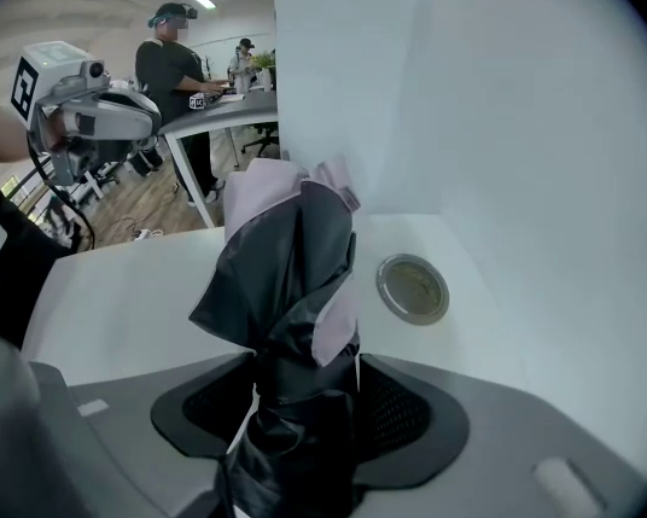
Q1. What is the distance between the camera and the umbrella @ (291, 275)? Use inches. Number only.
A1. 3.6

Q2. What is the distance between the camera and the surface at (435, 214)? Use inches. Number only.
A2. 8.3

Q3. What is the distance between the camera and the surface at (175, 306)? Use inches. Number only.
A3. 4.5

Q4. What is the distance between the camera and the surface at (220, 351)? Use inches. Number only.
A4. 4.0

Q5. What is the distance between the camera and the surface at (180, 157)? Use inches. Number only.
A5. 27.6

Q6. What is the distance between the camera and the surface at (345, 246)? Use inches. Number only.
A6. 4.2

